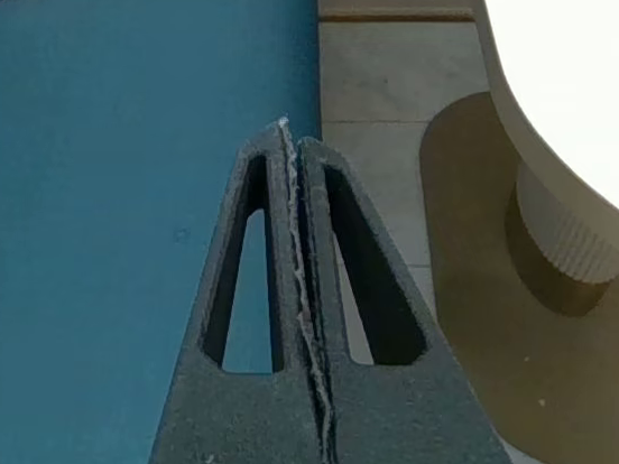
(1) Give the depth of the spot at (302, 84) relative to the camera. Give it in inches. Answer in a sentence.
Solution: I'd estimate 30.5 in.
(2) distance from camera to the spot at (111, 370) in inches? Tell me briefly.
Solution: Maybe 22.0 in.
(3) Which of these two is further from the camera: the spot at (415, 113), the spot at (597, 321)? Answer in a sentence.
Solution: The farther one is the spot at (415, 113).
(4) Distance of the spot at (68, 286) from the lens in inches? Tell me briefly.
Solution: About 23.7 in from the camera.
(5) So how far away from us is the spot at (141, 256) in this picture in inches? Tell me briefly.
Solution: Somewhere near 24.6 in.
